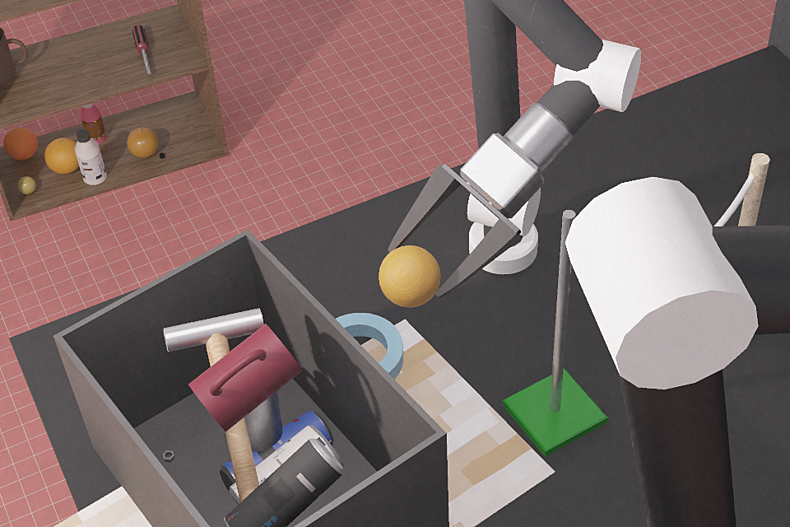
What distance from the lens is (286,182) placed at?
307.1 centimetres

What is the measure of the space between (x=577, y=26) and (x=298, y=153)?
1.72 meters

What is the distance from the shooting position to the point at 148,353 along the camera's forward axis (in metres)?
1.63

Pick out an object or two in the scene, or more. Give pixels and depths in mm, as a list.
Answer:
- hammer (216, 351): 1523 mm

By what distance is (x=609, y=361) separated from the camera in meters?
1.74

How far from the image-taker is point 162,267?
2.91 metres

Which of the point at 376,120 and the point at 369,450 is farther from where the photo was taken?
the point at 376,120

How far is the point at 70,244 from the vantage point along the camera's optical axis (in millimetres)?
2969

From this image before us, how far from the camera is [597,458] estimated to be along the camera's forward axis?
5.400 ft

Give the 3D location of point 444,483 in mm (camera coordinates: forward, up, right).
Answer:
(1478, -239, 54)

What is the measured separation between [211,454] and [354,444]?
175mm

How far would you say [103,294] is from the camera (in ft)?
9.41

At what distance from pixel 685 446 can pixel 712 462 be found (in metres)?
0.04

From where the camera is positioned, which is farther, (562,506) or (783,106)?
(783,106)

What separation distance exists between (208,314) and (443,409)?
12.39 inches

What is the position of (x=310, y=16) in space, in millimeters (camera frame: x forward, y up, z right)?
(3478, 631, -215)

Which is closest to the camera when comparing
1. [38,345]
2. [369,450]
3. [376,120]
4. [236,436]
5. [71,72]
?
[236,436]

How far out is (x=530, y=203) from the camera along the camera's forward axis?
5.847 ft
